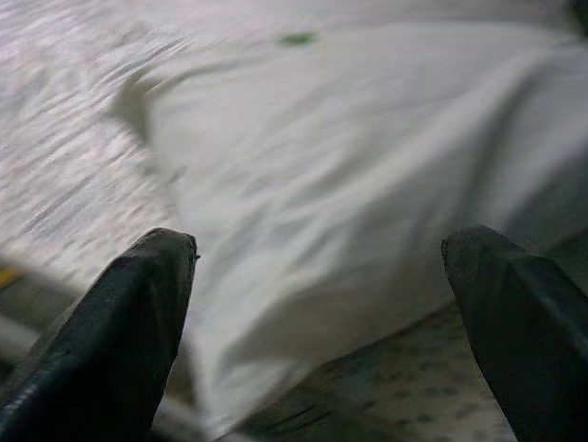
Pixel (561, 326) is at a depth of 6.1 cm.
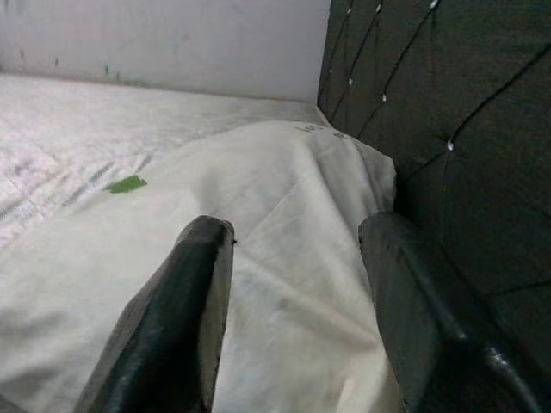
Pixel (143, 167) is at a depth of 73.6 cm.
